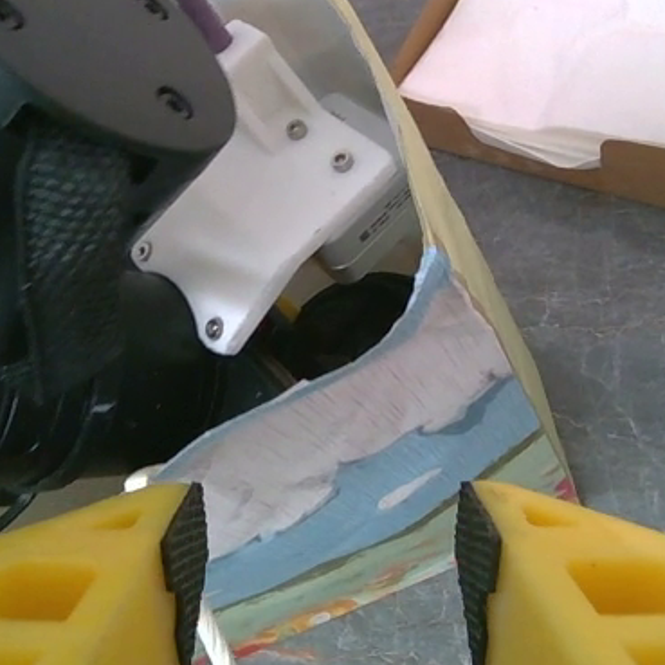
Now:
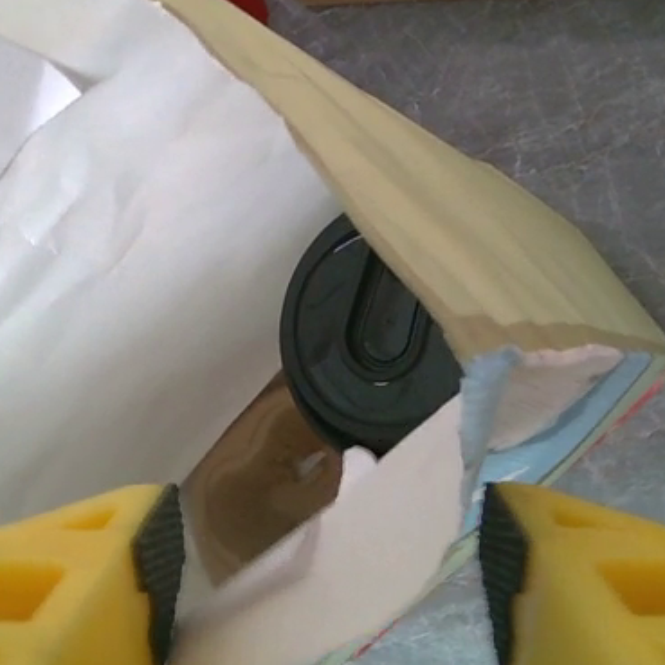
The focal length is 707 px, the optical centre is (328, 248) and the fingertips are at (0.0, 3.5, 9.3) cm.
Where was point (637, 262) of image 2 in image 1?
[622, 423]
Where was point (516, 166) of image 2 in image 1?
[543, 318]
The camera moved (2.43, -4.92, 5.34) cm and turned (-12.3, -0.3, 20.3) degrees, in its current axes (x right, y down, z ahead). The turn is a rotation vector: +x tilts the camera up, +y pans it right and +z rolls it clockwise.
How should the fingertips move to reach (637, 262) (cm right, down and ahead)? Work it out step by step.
In image 1: (622, 423)
Lens distortion: small
With the camera's turn undone = (622, 423) rotated by (12.3, 0.3, -20.3) degrees = (638, 160)
Shift in y = 160 - 262 = -102 px
Pixels from centre = 160 - 248 = -88 px
Depth = (focal length × move down - pixels from centre × move ahead) / shift = (707 × (-4.92) - (-88) × 5.34) / (-102) = (-3478.44 - (-469.92)) / (-102) = -3008.52 / (-102) = 29.5 cm
Right of the camera = (x - centre x) × depth / focal length = (637 - 328) × 29.5 / 707 = 12.9 cm
Down from the camera = (y - centre y) × depth / focal length = (262 - 248) × 29.5 / 707 = 0.6 cm
Offset = (right, down, depth) - fingertips = (12.9, 0.6, 29.5) - (0.0, 3.5, 9.3) = (12.9, -2.9, 20.2) cm
Is that point where the fingertips would close? no
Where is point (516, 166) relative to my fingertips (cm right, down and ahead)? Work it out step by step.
In image 1: (543, 318)
Lens distortion: small
With the camera's turn undone = (543, 318) rotated by (12.3, 0.3, -20.3) degrees = (534, 88)
Shift in y = 88 - 166 = -78 px
Pixels from centre = 88 - 248 = -160 px
Depth = (focal length × move down - pixels from centre × move ahead) / shift = (707 × (-4.92) - (-160) × 5.34) / (-78) = (-3478.44 - (-854.4)) / (-78) = -2624.04 / (-78) = 33.6 cm
Right of the camera = (x - centre x) × depth / focal length = (516 - 328) × 33.6 / 707 = 8.9 cm
Down from the camera = (y - centre y) × depth / focal length = (166 - 248) × 33.6 / 707 = -3.9 cm
Offset = (right, down, depth) - fingertips = (8.9, -3.9, 33.6) - (0.0, 3.5, 9.3) = (8.9, -7.4, 24.3) cm
Is that point where the fingertips would close? no
